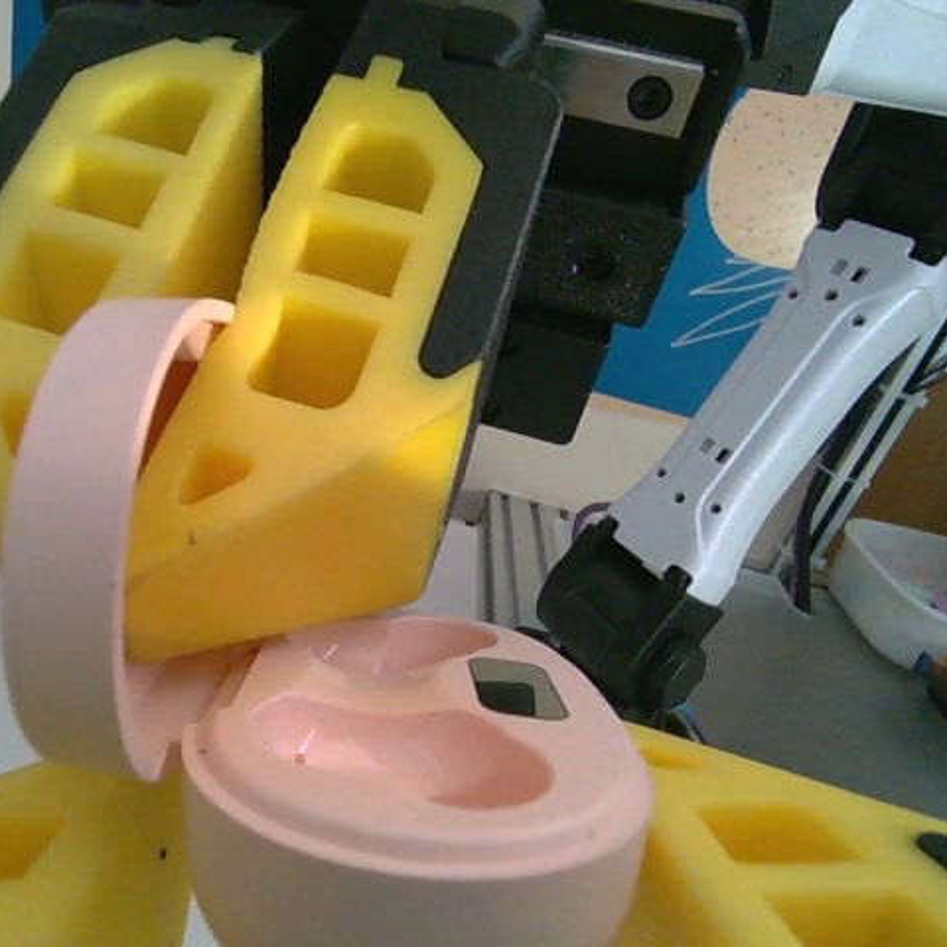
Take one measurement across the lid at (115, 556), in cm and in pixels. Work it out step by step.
Physical size ≈ 3.8 cm
Edges: (115, 300), (115, 772)
Size in pixels = 772 − 300 = 472 px
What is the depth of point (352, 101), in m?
0.082
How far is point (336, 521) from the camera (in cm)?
6.9
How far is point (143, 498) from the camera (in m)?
0.064
